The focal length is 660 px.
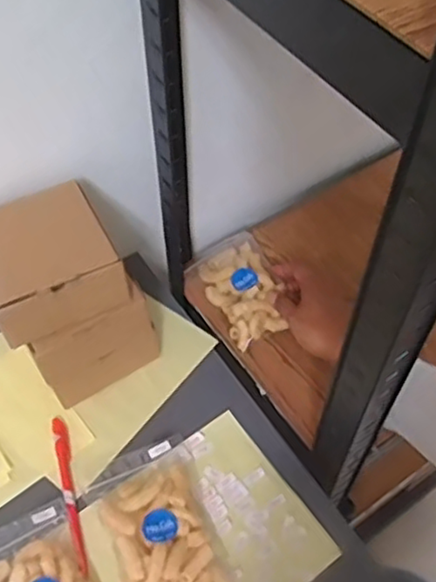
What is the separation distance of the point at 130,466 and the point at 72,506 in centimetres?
5.9

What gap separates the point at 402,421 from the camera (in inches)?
21.76

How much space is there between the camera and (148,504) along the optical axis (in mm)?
546

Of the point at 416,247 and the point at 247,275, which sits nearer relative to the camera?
the point at 416,247

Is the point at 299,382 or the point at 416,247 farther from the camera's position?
the point at 299,382

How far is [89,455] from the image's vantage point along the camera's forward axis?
1.968ft

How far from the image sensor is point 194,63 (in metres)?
0.626

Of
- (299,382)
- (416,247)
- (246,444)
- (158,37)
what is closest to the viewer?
(416,247)

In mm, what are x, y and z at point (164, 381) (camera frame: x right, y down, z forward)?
(-52, 88, 641)

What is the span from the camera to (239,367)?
2.252 feet

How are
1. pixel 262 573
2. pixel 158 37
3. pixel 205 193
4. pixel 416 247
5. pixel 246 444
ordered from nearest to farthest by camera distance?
1. pixel 416 247
2. pixel 158 37
3. pixel 262 573
4. pixel 246 444
5. pixel 205 193

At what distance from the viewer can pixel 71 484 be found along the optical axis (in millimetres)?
582

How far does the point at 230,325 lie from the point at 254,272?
2.50 inches

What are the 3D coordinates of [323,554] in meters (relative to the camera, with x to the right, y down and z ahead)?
(0.088, 0.219, 0.544)

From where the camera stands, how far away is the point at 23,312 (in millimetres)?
516

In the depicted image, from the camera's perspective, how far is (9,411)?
2.060ft

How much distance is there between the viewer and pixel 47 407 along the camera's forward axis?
2.060 ft

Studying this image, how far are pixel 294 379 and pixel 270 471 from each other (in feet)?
0.384

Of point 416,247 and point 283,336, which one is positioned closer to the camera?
point 416,247

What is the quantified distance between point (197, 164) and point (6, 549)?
41.7 cm

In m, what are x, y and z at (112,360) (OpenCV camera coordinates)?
(-0.098, 0.065, 0.610)

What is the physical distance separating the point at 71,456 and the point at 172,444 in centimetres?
9.2

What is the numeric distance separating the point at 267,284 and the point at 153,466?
0.234 m
